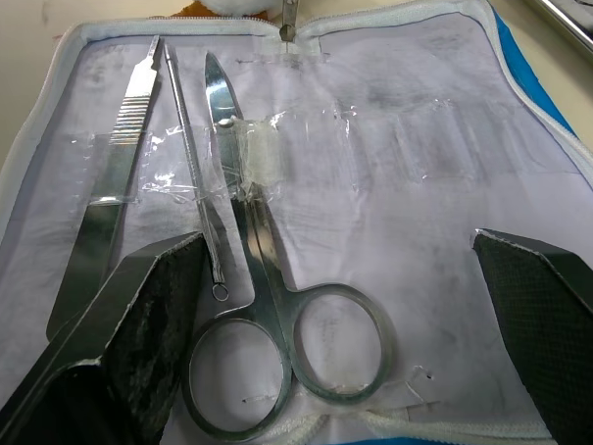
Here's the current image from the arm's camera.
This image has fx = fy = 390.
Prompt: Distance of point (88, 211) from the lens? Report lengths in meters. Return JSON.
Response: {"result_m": 0.099}

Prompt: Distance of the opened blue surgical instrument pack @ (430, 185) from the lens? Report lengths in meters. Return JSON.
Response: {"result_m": 0.112}

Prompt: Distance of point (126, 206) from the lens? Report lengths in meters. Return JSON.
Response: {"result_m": 0.105}

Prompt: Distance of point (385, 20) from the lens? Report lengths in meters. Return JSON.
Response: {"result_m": 0.156}

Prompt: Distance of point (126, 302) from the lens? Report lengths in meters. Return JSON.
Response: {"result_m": 0.062}

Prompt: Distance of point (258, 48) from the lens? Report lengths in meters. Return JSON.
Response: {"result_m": 0.148}

